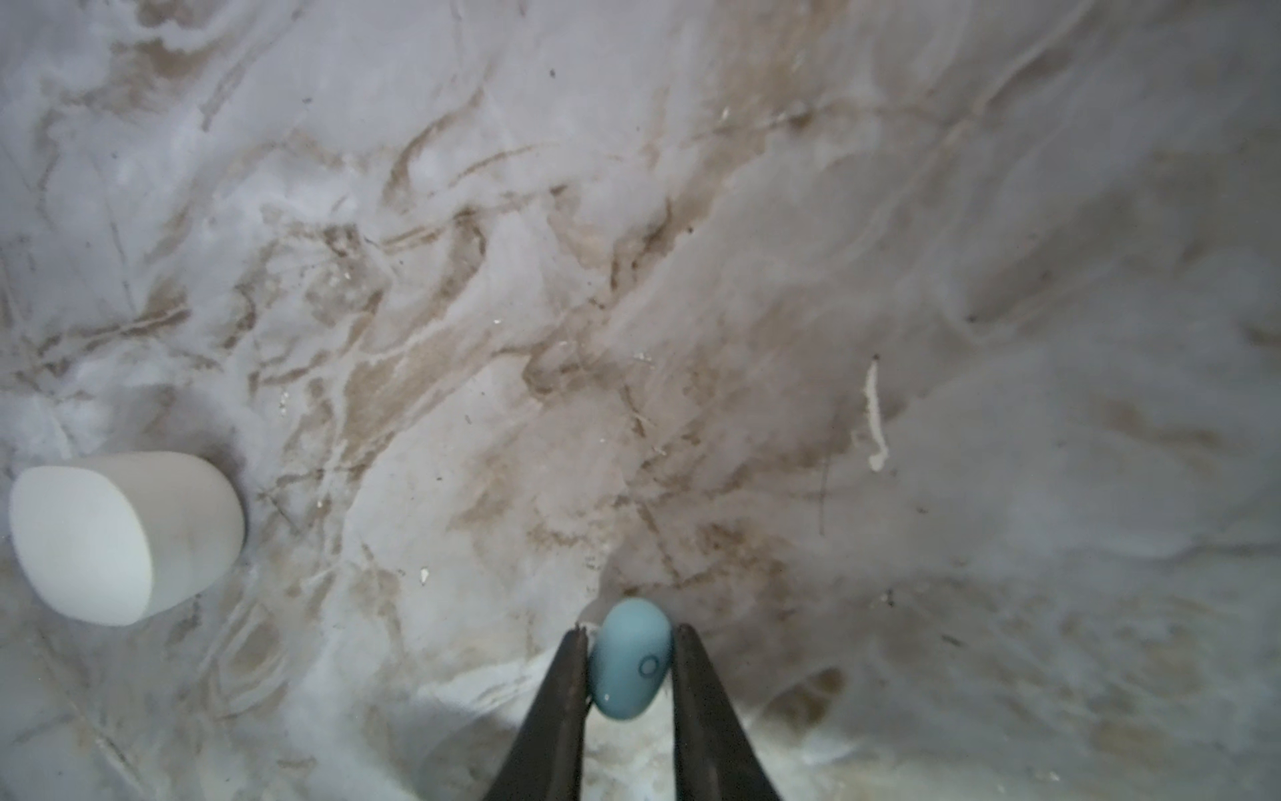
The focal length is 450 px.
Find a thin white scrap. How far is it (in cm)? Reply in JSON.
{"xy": [876, 416], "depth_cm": 8.2}
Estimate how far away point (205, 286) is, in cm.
12.5
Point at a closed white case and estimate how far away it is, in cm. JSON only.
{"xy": [125, 537], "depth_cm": 10.9}
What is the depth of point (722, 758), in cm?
6.2
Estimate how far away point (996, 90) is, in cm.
7.1
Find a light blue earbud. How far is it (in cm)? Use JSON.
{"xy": [631, 663], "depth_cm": 8.5}
